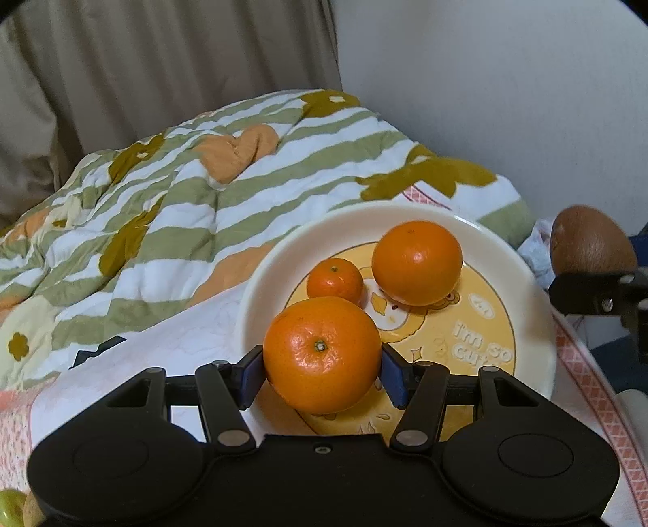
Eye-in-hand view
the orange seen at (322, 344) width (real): 53 millimetres
